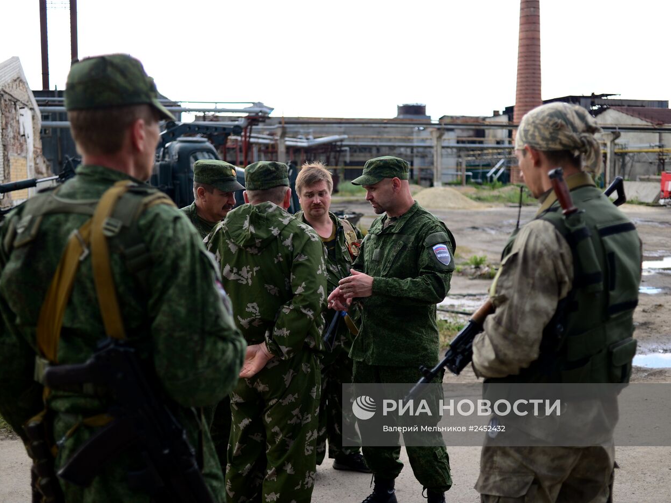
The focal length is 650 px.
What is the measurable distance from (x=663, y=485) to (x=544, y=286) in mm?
2509

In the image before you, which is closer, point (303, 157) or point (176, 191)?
point (176, 191)

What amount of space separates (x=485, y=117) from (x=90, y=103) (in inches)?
2104

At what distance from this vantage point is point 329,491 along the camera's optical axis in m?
4.05

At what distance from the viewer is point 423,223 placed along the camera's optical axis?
12.5ft

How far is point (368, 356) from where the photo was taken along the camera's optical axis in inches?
148

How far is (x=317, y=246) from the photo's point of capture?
10.8ft

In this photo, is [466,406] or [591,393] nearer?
[591,393]

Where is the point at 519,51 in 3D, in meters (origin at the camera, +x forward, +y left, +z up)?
(37.08, -10.52, 11.49)

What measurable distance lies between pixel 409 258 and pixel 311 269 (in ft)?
2.64

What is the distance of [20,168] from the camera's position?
18.5 meters

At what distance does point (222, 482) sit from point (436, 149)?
1251 inches

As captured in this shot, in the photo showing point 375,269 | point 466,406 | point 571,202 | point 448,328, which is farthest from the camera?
point 448,328

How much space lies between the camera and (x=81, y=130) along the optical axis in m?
1.81

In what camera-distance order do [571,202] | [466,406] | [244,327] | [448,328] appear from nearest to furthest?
1. [571,202]
2. [244,327]
3. [466,406]
4. [448,328]

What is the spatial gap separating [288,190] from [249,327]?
2.53 feet

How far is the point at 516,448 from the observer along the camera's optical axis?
2.29m

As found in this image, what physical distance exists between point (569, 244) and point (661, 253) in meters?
14.2

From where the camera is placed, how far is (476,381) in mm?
6072

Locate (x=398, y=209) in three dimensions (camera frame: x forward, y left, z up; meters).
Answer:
(3.91, -0.38, 0.26)

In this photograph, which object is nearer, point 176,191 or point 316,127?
point 176,191

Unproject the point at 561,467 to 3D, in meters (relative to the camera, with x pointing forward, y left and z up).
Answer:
(2.25, -0.79, -0.75)

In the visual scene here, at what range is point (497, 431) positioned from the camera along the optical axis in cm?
233
